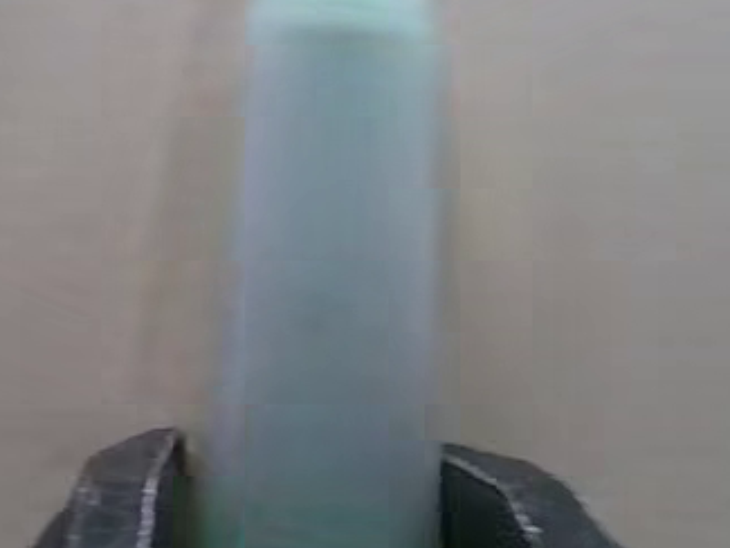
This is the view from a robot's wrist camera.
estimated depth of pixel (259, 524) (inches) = 3.4
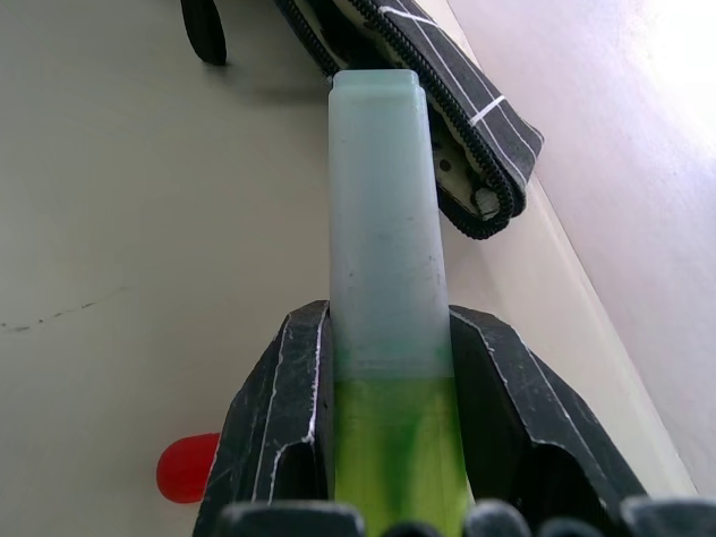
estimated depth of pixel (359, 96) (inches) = 4.0
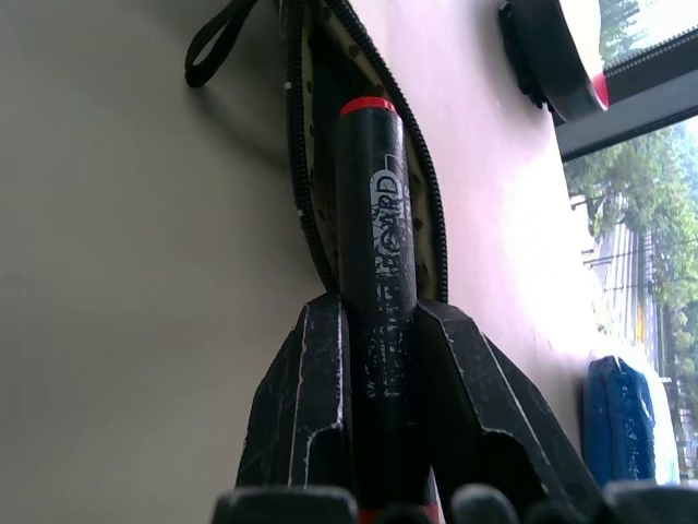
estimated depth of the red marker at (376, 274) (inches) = 3.7
